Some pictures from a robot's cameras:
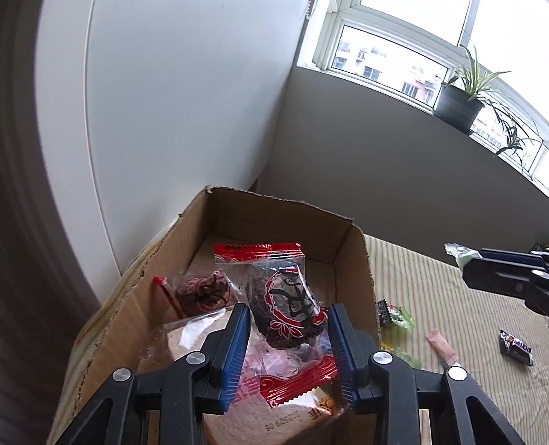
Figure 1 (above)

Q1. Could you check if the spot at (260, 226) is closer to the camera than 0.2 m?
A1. No

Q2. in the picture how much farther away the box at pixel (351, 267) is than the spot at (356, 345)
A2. 0.157 m

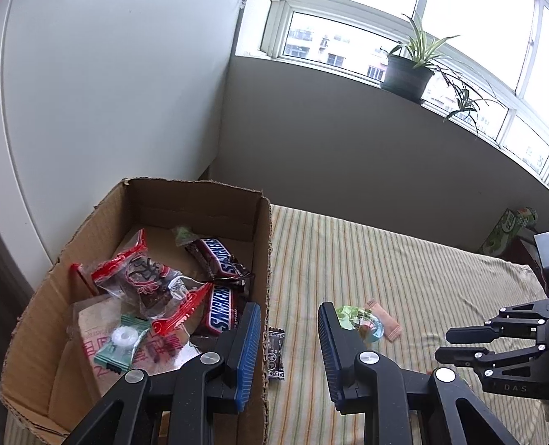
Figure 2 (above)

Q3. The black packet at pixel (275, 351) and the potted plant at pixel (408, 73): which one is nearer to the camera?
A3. The black packet

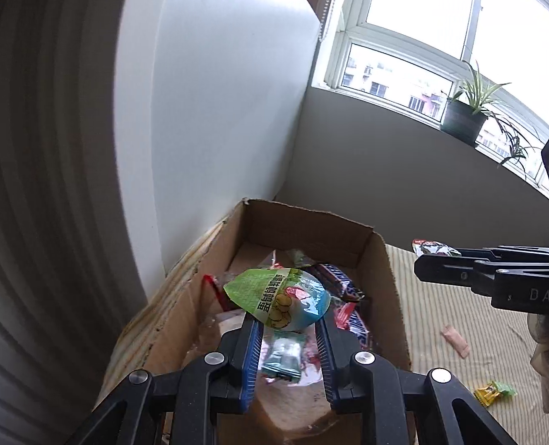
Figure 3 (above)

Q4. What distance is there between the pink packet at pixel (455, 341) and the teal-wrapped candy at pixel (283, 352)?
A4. 0.229 m

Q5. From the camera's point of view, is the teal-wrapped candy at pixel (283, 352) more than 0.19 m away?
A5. No

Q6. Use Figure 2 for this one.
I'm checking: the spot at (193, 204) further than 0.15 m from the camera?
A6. Yes

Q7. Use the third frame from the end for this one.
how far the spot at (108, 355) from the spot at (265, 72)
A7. 0.495 m

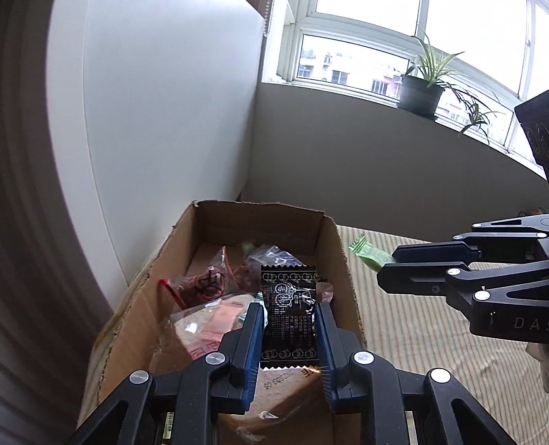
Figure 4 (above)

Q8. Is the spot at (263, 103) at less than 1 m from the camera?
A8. Yes

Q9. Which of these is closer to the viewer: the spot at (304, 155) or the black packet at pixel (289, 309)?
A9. The black packet at pixel (289, 309)

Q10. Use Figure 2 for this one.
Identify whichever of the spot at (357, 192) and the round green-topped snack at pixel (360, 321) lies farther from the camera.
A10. The spot at (357, 192)

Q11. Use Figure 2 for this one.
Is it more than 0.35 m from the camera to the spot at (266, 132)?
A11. Yes

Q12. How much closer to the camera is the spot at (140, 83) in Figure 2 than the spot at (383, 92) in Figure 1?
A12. 0.313 m

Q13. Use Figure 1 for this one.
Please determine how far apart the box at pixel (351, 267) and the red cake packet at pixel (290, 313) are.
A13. 0.139 m

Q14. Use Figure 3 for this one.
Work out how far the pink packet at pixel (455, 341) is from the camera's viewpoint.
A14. 0.223 m

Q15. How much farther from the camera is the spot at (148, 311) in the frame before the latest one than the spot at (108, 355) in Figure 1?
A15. 0.084 m

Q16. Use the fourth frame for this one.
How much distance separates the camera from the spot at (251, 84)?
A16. 0.608 m

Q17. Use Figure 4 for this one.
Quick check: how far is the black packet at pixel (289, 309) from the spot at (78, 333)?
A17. 0.327 m

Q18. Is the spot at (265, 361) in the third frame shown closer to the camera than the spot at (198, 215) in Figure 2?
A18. Yes

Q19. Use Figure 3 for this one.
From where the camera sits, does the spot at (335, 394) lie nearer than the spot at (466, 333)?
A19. Yes

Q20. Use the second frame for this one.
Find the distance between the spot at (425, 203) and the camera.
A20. 0.761 m

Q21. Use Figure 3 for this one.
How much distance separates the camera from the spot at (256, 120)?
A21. 0.381 m

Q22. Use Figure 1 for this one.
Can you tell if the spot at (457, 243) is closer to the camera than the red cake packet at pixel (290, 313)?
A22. No

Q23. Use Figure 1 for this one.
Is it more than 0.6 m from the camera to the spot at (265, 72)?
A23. No

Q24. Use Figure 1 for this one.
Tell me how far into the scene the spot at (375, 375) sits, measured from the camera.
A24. 0.064 m

